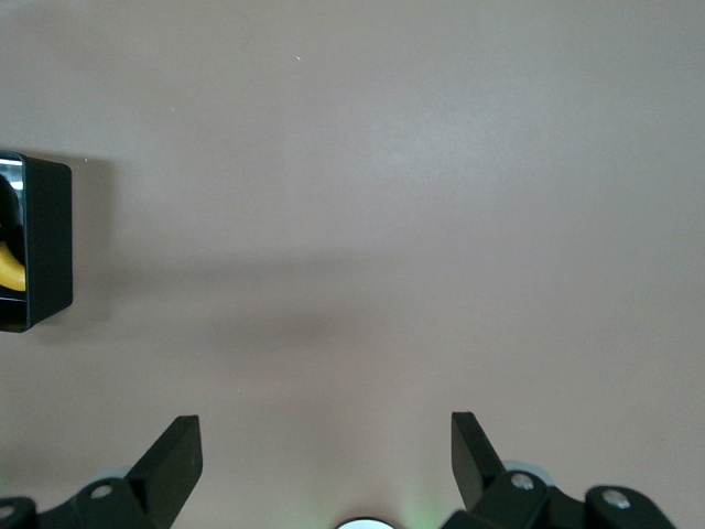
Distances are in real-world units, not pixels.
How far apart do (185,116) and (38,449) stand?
2.031 feet

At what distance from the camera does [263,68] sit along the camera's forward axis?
0.602 metres

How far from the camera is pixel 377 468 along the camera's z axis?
0.704 meters

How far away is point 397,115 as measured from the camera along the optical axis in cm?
60.5

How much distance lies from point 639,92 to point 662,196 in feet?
0.497

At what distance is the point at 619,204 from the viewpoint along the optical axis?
0.613 metres

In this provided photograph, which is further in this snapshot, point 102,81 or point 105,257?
point 105,257

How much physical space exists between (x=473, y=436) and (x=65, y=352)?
0.765 meters

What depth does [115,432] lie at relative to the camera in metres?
0.714

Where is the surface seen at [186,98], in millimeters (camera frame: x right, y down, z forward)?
(-244, -243, 614)

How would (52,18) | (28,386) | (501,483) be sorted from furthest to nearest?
(28,386) → (52,18) → (501,483)

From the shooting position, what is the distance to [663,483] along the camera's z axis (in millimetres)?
685

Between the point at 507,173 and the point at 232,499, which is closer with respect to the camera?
the point at 507,173

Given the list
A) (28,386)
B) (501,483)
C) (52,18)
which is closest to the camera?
(501,483)

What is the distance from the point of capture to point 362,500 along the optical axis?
2.347ft

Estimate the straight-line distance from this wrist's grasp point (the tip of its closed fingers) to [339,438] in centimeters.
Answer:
57.7

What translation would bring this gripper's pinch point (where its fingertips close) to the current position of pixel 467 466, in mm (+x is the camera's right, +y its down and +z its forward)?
(45, 1, -35)

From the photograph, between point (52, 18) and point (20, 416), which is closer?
point (52, 18)

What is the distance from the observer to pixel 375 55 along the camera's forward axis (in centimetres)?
59.3

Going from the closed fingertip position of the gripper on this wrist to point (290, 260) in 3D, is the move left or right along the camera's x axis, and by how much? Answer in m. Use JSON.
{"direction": "left", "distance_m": 0.088}

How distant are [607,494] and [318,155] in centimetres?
57.5

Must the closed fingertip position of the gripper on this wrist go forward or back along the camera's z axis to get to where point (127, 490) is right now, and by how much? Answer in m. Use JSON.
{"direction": "back", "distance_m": 0.059}

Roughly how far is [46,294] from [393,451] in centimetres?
57.3

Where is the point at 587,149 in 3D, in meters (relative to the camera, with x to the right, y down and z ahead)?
(0.330, -0.166, 0.601)

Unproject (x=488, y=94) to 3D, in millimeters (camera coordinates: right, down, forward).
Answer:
(187, -241, 595)

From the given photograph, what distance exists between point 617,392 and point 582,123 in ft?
1.359

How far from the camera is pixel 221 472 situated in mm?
718
